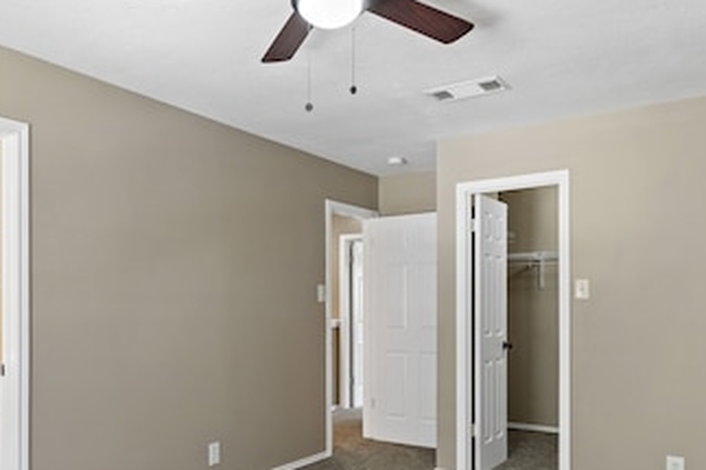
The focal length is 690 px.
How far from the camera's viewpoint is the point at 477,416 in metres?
4.91

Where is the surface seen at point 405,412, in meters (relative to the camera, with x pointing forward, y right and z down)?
(5.93, 0.44, 1.54)

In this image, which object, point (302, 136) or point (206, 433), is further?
point (302, 136)

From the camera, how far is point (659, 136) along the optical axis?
4371mm

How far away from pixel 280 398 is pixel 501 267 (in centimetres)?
198

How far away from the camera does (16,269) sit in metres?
3.06

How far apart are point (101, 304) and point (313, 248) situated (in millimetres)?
2138

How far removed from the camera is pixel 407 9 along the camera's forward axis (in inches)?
95.5

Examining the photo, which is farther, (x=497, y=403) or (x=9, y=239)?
(x=497, y=403)

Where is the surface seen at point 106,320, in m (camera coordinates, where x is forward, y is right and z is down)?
(3.51, -1.31, 0.45)

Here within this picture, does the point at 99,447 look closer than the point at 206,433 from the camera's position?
Yes

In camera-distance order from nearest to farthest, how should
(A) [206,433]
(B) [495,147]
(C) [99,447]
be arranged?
(C) [99,447] → (A) [206,433] → (B) [495,147]

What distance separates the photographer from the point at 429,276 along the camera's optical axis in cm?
595

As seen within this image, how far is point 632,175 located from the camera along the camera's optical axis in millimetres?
4429

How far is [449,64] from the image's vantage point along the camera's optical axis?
362cm

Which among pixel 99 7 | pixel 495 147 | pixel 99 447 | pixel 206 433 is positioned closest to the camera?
pixel 99 7

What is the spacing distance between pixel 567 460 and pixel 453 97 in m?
2.33

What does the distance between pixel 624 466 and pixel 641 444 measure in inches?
6.7

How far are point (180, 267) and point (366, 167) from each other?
7.94 feet

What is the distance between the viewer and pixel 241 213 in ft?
15.1

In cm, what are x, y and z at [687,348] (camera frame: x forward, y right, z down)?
(418, 188, 67)

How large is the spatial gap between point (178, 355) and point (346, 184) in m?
2.45

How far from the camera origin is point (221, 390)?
4.29 m
